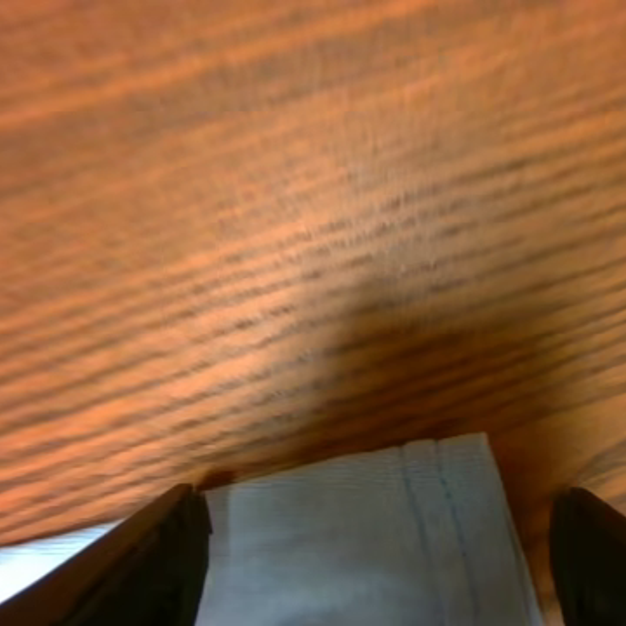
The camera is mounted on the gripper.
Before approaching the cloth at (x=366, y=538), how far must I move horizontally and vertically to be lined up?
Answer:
0.002 metres to the left, then 0.012 metres down.
